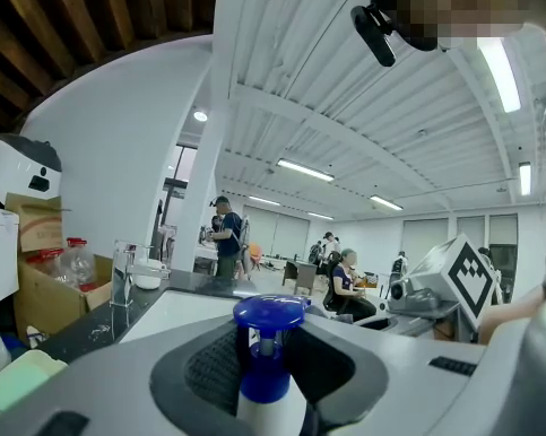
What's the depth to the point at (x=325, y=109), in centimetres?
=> ~197.8 cm
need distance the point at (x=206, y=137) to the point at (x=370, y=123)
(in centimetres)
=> ~214.0 cm
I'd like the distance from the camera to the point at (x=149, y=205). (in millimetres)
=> ~938 mm
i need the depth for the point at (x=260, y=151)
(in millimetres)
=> ~3331 mm
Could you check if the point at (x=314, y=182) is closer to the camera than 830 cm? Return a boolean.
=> True
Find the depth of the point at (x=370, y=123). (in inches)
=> ~78.7 in
